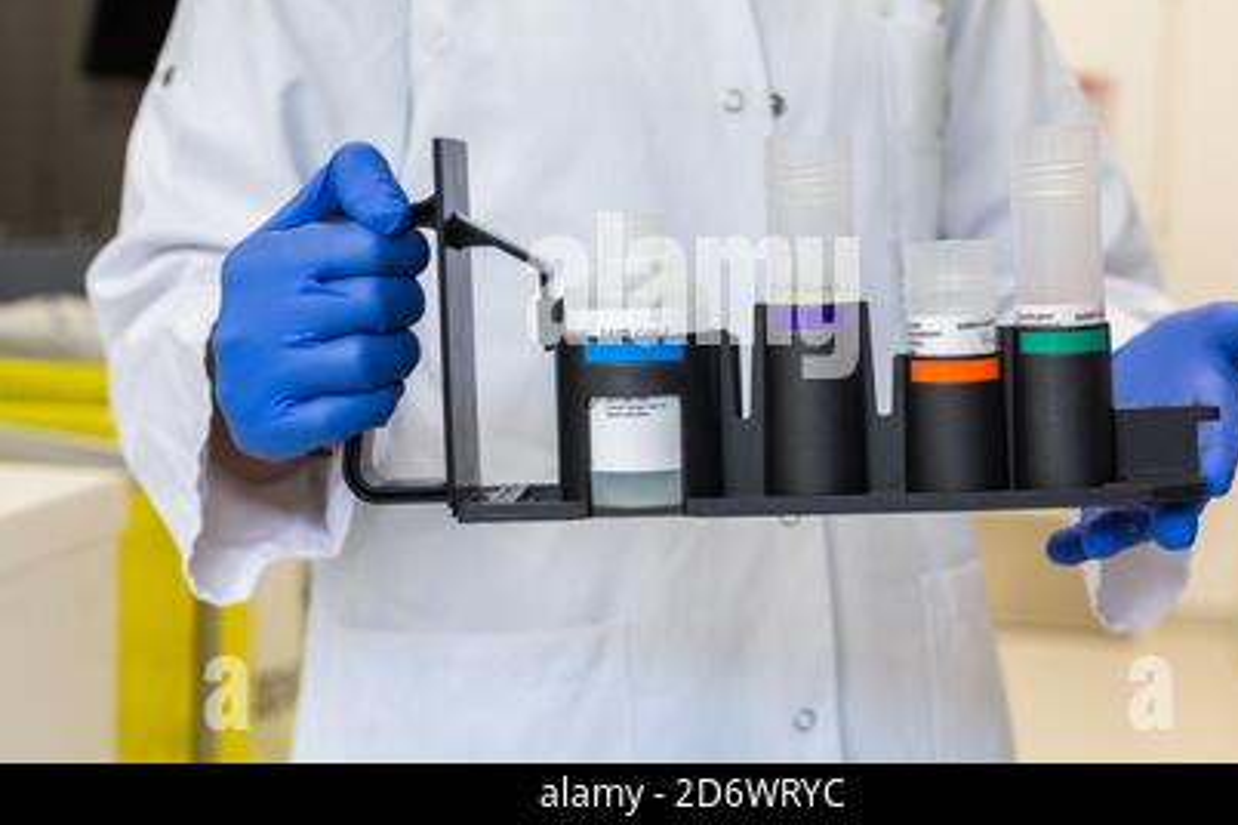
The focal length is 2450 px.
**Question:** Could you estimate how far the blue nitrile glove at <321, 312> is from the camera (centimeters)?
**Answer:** 85.3 centimeters

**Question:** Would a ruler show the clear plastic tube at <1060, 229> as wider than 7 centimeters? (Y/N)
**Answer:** N

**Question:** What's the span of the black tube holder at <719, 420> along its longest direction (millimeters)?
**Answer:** 292 millimeters

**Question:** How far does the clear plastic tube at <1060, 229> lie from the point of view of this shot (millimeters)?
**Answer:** 848 millimeters

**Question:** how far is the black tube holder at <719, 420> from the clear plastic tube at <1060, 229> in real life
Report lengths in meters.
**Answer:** 0.135 meters

